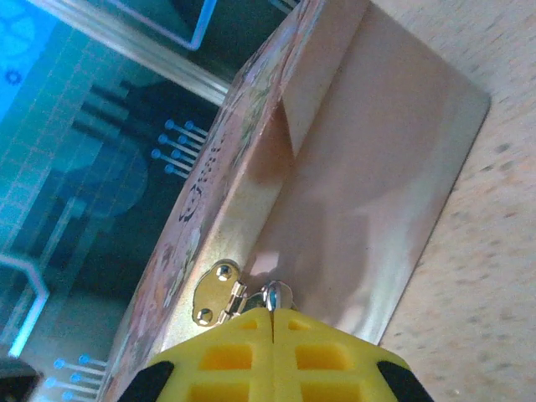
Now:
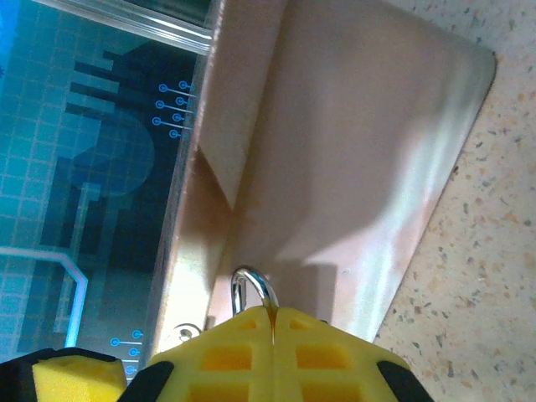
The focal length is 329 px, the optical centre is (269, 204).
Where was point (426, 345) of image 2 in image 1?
out of view
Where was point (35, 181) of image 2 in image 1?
[23, 187]
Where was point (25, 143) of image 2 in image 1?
[23, 149]
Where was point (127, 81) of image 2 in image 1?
[137, 112]
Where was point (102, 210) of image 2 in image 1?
[81, 228]
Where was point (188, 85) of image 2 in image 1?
[194, 126]
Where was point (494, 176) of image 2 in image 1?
hidden
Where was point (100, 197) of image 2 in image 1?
[83, 215]
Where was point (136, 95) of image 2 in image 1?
[142, 125]
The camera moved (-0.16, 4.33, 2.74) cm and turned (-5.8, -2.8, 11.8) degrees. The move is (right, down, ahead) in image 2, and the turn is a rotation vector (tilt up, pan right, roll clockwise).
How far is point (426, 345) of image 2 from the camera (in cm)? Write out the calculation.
In image 1: out of view, so can't triangulate
Depth by eye ≈ 10.9 cm
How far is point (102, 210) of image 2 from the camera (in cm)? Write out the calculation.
In image 1: (81, 228)
Lens distortion: small
With the camera's turn undone = (81, 228) rotated by (5.8, 2.8, -11.8) degrees = (108, 230)
Disparity in y = 230 - 210 = 20 px
Pixels from centre = 230 - 204 = 26 px
Depth = (focal length × move down - pixels from centre × move ahead) / disparity = (329 × 4.33 - 26 × 2.74) / 20 = (1424.57 - 71.24) / 20 = 1353.33 / 20 = 67.7 cm
